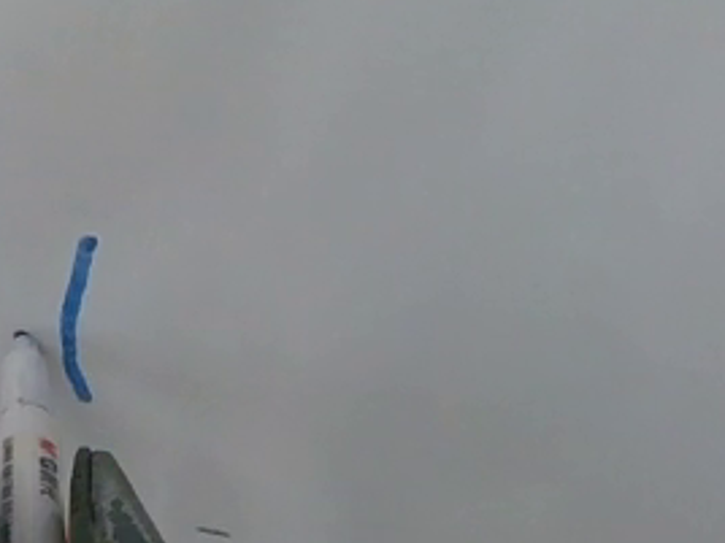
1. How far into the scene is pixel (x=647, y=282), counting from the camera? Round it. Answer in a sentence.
Its depth is about 19 cm.
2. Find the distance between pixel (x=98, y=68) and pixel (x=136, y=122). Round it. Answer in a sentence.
It comes to 1 cm.
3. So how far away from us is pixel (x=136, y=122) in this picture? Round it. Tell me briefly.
Estimated at 18 cm.
